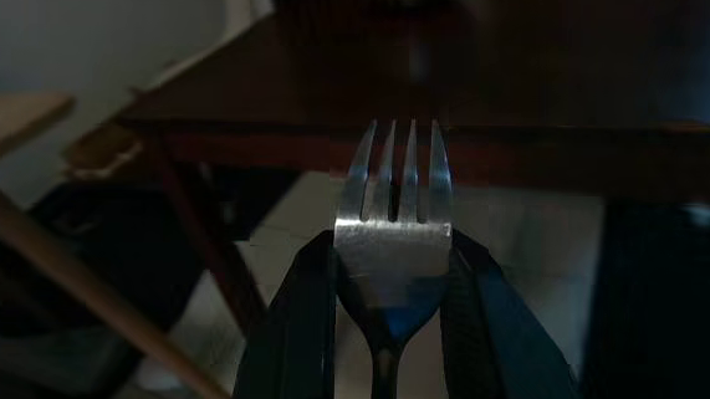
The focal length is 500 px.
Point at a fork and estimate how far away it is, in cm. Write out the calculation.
Location: (394, 247)
Edges: (342, 302), (439, 302)
Apparent size = 439 - 342 = 97 px
Real size ≈ 1.9 cm
Depth = focal length · real size / apparent size = 500 · 1.9 / 97 = 9.8 cm
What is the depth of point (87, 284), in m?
0.799
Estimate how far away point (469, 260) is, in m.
0.090
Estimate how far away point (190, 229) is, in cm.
70.5
